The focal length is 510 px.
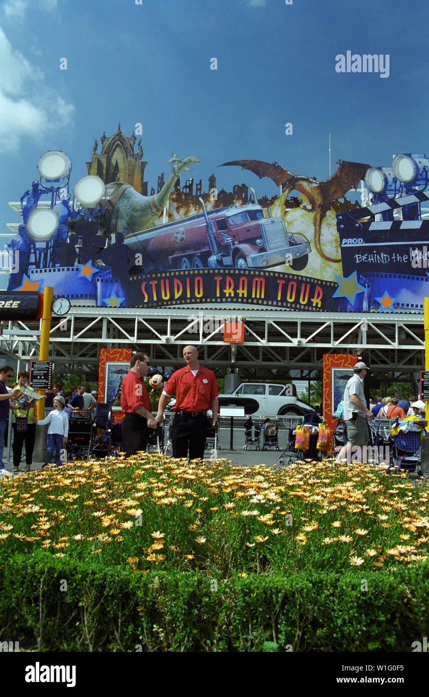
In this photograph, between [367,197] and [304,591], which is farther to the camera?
[367,197]

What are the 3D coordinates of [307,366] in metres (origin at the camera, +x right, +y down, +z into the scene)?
(4.62, 0.88, 25.30)

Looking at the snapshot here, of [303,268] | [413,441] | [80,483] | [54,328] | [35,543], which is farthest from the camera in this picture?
[303,268]

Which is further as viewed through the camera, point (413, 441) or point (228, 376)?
point (228, 376)

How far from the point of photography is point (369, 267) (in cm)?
2522

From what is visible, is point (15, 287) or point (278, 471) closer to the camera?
point (278, 471)

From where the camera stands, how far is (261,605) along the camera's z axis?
258cm

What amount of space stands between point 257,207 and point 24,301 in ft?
56.5

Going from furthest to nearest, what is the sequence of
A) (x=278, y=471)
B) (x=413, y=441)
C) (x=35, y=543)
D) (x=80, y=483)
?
(x=413, y=441)
(x=278, y=471)
(x=80, y=483)
(x=35, y=543)

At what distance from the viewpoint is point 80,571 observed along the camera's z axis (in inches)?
108

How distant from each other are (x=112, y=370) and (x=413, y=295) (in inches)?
580

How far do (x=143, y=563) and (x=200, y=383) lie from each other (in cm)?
369

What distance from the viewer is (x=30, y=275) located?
25875mm

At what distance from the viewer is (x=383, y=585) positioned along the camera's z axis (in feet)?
8.43

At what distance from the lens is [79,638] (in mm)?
2691

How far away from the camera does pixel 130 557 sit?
9.98 feet

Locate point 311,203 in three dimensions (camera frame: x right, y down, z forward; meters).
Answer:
(5.01, -7.50, 26.45)

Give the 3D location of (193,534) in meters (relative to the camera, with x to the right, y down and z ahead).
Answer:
(-0.15, 1.29, 3.55)

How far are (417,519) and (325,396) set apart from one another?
17.2 metres

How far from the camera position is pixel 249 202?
2634 centimetres

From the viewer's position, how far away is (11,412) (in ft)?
36.9

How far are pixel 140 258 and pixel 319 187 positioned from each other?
10052mm

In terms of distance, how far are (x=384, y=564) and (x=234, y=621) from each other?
1.15m
